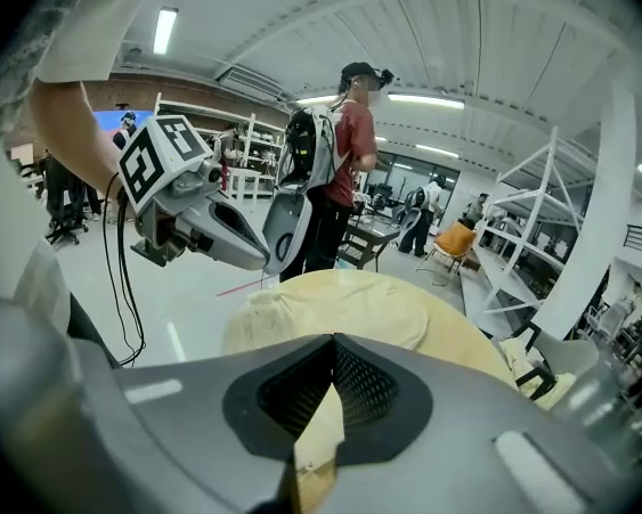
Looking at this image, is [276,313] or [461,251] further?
[461,251]

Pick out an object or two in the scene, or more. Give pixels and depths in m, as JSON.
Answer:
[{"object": "pants", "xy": [335, 298], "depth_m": 0.372}]

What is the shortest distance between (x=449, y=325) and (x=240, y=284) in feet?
4.969

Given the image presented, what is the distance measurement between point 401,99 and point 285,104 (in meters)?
3.119

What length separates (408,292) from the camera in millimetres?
465

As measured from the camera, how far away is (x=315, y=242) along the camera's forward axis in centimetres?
93.7

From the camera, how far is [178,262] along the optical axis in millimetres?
1441

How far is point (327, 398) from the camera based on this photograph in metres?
0.188

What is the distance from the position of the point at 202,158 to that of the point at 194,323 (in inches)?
49.36

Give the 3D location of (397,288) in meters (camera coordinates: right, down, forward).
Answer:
(0.223, 0.095, 0.472)

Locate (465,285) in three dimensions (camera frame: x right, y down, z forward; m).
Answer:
(2.028, 0.421, 1.942)

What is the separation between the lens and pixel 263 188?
4.481 metres

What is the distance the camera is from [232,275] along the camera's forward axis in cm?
152.7

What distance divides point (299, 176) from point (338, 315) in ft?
2.393

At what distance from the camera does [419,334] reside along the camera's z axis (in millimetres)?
309

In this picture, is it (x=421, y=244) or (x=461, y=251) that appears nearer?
(x=461, y=251)

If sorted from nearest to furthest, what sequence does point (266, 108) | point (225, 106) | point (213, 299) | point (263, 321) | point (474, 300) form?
point (263, 321) < point (213, 299) < point (474, 300) < point (225, 106) < point (266, 108)

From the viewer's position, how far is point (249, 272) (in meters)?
1.620
